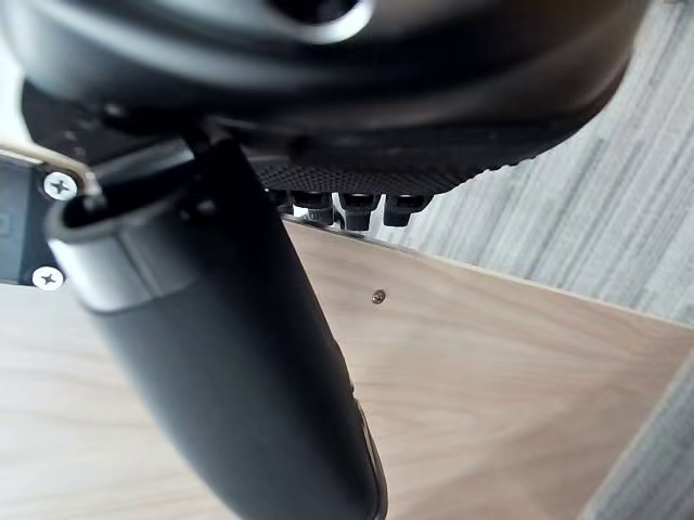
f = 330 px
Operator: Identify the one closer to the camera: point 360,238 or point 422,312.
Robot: point 360,238
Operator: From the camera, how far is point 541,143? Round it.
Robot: about 6 cm
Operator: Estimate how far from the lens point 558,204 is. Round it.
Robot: about 76 cm
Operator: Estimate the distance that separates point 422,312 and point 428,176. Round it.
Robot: about 15 cm
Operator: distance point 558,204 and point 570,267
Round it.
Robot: about 15 cm
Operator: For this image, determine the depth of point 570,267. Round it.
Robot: about 74 cm
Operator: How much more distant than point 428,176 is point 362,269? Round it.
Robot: about 11 cm
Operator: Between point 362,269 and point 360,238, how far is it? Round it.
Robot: about 2 cm
